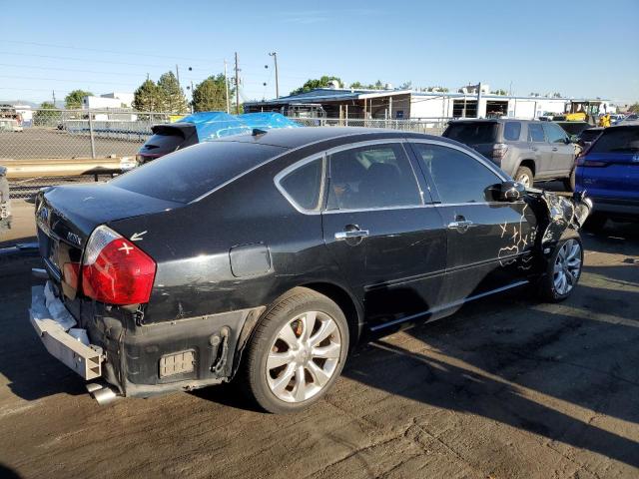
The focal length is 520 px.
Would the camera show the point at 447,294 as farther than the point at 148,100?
No

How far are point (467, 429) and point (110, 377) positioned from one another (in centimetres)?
203

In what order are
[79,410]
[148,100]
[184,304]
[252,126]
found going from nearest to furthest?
1. [184,304]
2. [79,410]
3. [252,126]
4. [148,100]

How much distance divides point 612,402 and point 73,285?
338cm

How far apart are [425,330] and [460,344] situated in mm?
371

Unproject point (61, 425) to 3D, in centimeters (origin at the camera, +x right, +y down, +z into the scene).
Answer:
(-149, 108, 300)

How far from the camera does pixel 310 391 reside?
3238 mm

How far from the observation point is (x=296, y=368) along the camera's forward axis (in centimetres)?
314

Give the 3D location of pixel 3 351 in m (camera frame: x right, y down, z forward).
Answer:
(-2.35, 0.83, 3.85)

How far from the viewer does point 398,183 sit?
3.80 metres

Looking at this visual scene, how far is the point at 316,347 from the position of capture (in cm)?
321

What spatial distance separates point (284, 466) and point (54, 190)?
7.76 ft

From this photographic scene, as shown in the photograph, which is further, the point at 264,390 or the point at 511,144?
the point at 511,144

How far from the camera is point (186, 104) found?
5844cm

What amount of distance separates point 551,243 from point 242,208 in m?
3.32

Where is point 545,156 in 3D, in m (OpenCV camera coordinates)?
(5.32, -1.96, 12.19)

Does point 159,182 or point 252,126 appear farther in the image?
point 252,126

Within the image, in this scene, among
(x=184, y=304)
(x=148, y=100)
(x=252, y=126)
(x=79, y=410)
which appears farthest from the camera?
(x=148, y=100)

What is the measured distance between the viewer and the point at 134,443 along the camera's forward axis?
287 cm

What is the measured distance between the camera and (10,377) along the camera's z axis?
3494 millimetres

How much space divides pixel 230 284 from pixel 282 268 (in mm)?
336

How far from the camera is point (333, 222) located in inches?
129

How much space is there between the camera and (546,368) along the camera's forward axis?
151 inches
